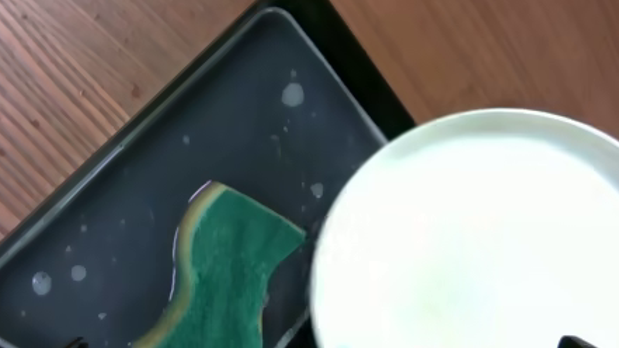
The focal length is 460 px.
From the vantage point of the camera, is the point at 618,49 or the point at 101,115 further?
the point at 618,49

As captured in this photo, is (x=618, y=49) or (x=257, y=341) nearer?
(x=257, y=341)

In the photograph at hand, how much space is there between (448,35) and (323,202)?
17.5cm

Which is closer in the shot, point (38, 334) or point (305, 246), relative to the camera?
point (38, 334)

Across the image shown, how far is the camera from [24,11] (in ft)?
0.80

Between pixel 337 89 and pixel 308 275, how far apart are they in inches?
5.23

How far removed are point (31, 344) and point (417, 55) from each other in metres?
0.32

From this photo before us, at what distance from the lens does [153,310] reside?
0.28 m

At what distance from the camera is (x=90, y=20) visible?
0.844 ft

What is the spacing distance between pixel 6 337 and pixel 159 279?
82mm

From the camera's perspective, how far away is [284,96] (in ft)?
1.00

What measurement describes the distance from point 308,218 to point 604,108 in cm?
36.6

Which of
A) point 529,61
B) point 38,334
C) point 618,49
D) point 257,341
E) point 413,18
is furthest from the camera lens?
point 618,49

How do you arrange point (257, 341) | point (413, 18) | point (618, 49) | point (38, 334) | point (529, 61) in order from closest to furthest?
point (38, 334) < point (257, 341) < point (413, 18) < point (529, 61) < point (618, 49)

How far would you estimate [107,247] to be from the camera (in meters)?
0.26

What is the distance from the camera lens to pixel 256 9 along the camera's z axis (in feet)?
0.97

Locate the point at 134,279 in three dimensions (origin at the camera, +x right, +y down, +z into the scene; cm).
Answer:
(-10.4, 6.3, 27.0)

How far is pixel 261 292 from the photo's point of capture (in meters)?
0.29

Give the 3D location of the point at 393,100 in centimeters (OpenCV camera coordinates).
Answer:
(6.3, -5.4, 34.1)

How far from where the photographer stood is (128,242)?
0.880 ft

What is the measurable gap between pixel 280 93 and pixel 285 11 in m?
0.05

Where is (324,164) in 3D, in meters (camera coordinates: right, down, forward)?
(0.011, -0.006, 0.322)

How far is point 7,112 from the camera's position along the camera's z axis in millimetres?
243
